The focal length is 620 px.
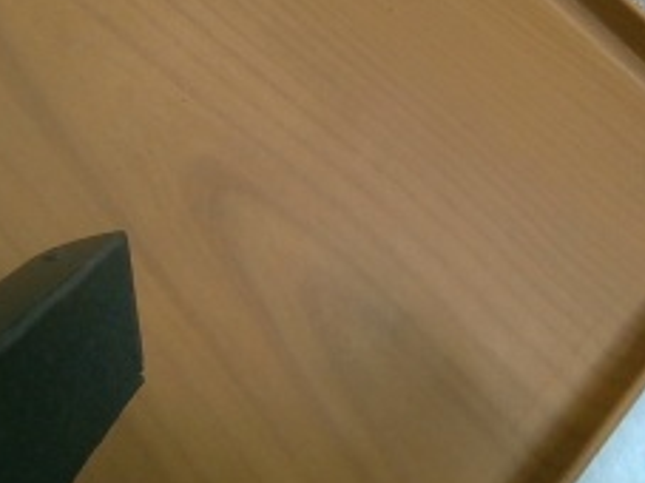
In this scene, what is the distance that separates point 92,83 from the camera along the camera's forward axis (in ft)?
0.53

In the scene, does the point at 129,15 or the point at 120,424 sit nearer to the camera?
the point at 120,424

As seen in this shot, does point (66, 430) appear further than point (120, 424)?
No

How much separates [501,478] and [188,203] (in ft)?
0.33

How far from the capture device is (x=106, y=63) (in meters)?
0.16

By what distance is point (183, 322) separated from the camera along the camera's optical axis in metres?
0.15

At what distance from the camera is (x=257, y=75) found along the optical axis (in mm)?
165

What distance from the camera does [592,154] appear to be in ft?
0.54

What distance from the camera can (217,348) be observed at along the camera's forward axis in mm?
147

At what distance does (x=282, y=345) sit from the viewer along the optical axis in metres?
0.15

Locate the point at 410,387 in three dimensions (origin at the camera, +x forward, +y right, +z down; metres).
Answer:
(0.147, 0.021, 0.035)

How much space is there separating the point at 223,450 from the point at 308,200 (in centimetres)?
6.1

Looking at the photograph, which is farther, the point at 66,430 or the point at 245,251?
the point at 245,251

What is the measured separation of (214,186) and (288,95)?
0.103ft

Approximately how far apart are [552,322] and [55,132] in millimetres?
132

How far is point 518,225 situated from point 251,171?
0.07 m

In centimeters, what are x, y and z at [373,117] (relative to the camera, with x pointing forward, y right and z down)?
(16.4, 1.4, -3.3)

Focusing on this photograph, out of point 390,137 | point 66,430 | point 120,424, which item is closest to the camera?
point 66,430

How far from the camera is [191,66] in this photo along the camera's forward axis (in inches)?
6.46

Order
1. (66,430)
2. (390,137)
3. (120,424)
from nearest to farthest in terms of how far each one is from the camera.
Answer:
(66,430)
(120,424)
(390,137)

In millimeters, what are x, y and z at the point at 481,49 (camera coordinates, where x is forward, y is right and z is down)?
(171, 46, -55)

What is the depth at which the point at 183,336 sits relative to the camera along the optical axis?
147 mm

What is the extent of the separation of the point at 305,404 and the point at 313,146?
6.4cm
